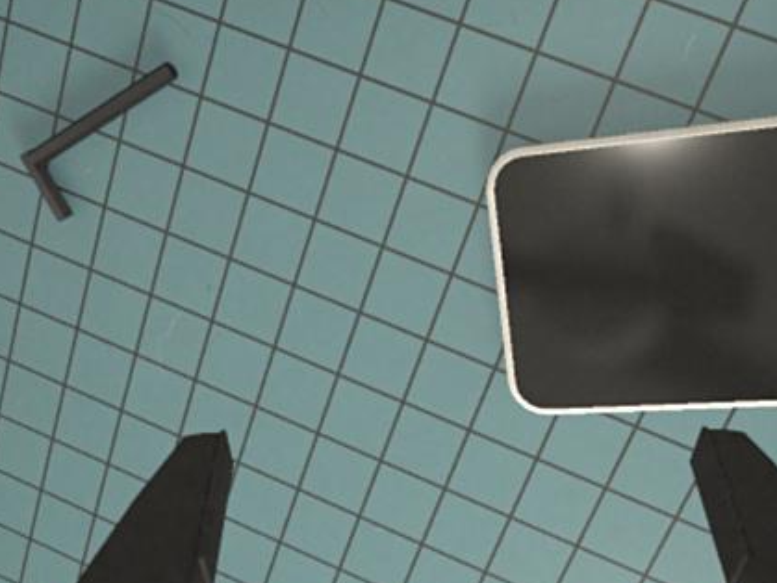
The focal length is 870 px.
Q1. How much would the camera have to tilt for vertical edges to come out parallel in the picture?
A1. 69 deg.

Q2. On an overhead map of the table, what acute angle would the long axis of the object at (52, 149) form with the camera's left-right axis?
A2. 29 deg.

